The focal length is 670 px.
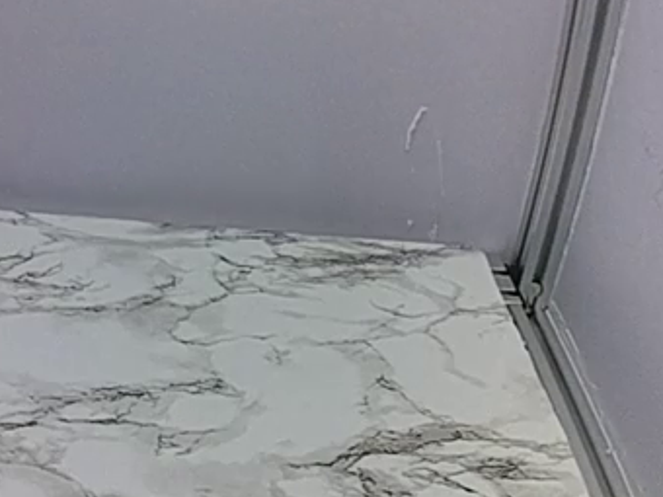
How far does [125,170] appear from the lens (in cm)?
48.3

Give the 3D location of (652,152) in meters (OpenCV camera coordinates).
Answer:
(0.196, -0.057, 0.376)

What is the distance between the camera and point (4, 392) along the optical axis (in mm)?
302

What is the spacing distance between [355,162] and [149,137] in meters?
0.152

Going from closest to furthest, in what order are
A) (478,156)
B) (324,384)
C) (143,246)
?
(324,384)
(143,246)
(478,156)

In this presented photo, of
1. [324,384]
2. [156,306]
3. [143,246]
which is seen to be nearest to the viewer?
[324,384]

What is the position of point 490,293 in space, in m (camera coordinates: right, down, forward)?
(0.107, 0.030, 0.447)

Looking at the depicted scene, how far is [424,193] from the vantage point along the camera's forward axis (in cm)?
50.0

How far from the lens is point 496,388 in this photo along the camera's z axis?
35.5 cm

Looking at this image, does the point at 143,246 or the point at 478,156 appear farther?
the point at 478,156

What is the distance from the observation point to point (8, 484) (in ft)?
0.828

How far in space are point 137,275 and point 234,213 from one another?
0.110 m

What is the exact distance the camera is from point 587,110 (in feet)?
1.477

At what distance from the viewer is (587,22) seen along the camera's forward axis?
428 millimetres

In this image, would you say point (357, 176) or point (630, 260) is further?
point (357, 176)

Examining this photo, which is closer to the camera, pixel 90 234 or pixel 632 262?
pixel 632 262

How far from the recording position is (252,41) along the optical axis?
0.443 metres

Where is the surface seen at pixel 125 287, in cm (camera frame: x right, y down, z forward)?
(-12.7, 2.4, 40.2)

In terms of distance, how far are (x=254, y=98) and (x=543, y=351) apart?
26.9cm

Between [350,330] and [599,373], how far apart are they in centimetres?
17.4

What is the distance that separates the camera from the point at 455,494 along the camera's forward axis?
285 mm

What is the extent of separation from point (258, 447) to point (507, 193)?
0.294 meters
